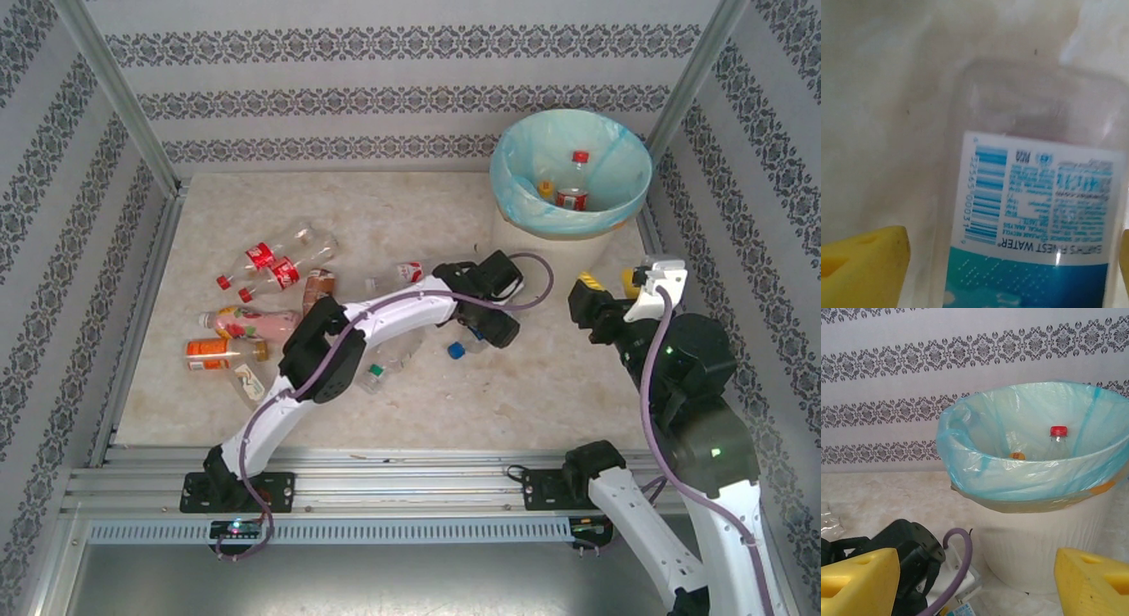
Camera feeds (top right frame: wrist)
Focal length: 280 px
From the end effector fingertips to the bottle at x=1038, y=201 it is 3.7 cm.
